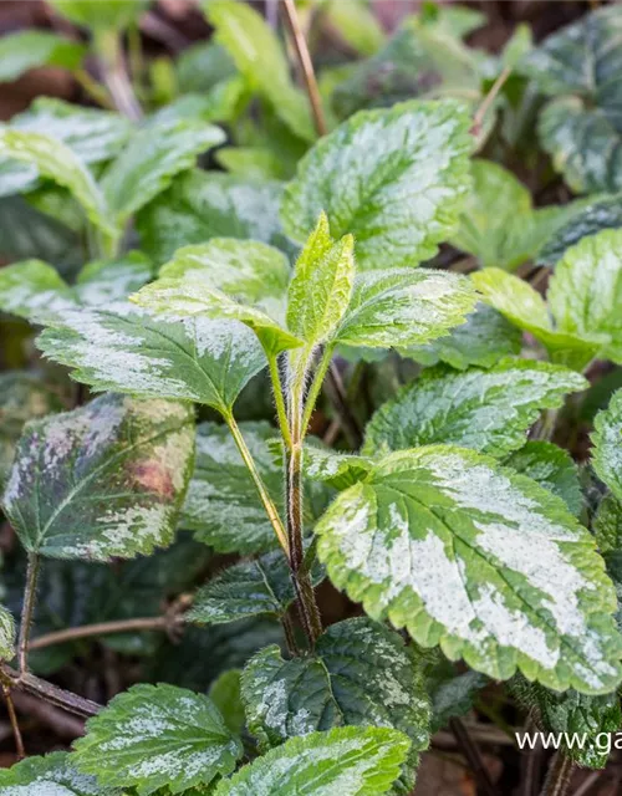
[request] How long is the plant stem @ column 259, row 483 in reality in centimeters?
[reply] 2.9cm
